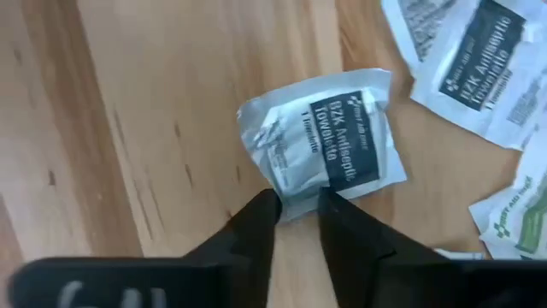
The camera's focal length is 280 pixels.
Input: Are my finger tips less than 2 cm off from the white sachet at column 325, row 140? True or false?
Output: False.
